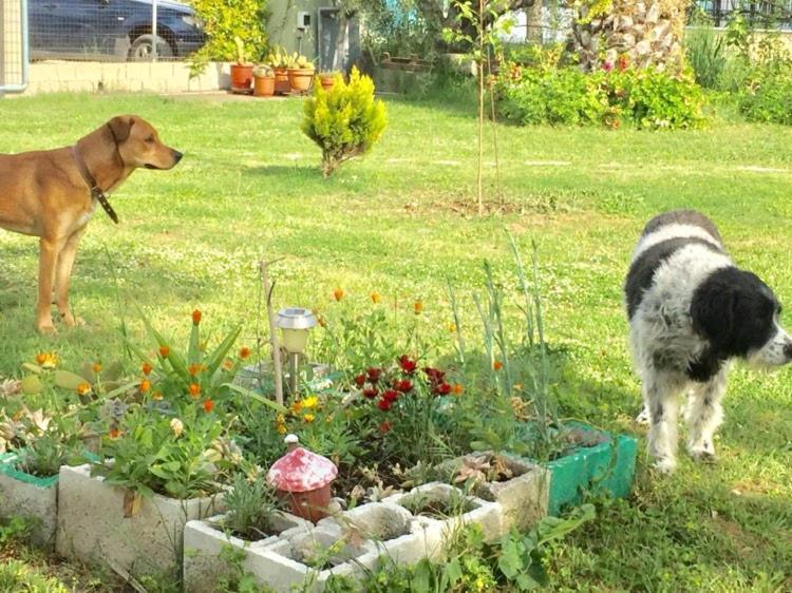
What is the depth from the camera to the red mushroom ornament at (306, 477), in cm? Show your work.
Edge pixels: (270, 467), (330, 508)
Real size parallel to the image plane ~ 23.9 cm
Size in the image = sqrt((330 - 270)**2 + (508 - 467)**2) = 73 px
Focal length ~ 1120 px
Depth = focal length * real size / size in the image = 1120 * 23.9 / 73 = 366.7 cm
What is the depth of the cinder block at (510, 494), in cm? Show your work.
Edge pixels: (464, 455), (544, 517)
Real size parallel to the image plane ~ 36.0 cm
Size in the image = sqrt((544 - 464)**2 + (517 - 455)**2) = 101 px
Depth = focal length * real size / size in the image = 1120 * 36.0 / 101 = 399.2 cm
